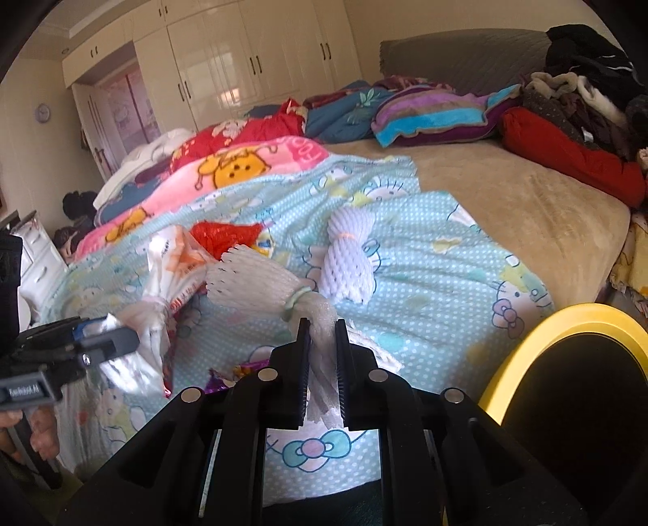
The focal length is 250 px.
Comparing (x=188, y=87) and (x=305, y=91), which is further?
(x=305, y=91)

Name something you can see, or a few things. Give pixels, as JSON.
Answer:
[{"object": "purple wrapper", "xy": [242, 372]}, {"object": "yellow-rimmed bin", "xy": [537, 334]}]

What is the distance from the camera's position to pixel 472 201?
33.9cm

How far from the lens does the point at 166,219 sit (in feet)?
1.721

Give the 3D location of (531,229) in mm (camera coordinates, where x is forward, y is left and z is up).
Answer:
(257, -299, 51)

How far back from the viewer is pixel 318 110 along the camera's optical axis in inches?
30.22

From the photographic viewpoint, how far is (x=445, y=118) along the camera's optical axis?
54.7 centimetres

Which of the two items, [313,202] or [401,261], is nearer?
[401,261]

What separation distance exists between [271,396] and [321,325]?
0.051 meters

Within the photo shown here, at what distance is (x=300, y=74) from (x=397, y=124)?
7.823 ft

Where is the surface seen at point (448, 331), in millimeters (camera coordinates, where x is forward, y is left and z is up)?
(183, -105, -55)

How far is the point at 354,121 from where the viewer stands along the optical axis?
776 mm

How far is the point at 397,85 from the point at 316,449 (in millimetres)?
1467

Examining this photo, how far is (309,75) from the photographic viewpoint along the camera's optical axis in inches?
85.85

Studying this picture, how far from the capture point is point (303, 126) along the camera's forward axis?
0.717m

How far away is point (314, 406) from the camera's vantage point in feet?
0.406

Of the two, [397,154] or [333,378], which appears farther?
[397,154]

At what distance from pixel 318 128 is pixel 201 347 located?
0.787 metres
